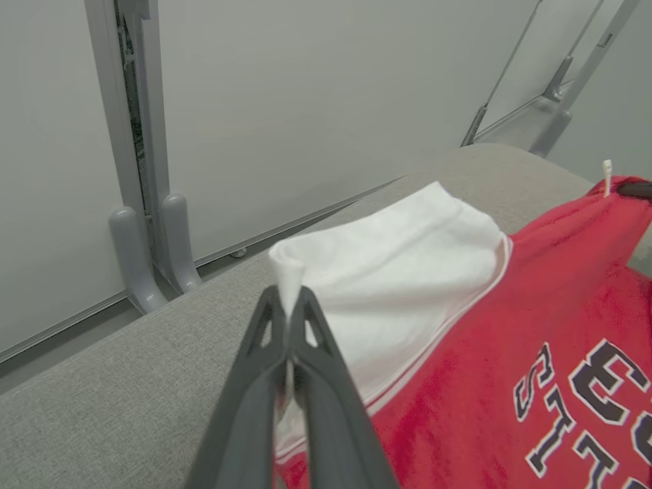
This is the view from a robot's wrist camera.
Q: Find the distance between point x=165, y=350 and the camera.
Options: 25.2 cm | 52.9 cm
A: 25.2 cm
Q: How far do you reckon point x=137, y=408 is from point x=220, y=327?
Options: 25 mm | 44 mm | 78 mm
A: 78 mm
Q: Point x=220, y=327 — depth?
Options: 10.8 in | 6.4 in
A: 10.8 in
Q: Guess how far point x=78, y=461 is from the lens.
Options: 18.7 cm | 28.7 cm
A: 18.7 cm
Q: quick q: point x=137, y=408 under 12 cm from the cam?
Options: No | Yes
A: No
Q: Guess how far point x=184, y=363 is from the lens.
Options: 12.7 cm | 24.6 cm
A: 24.6 cm
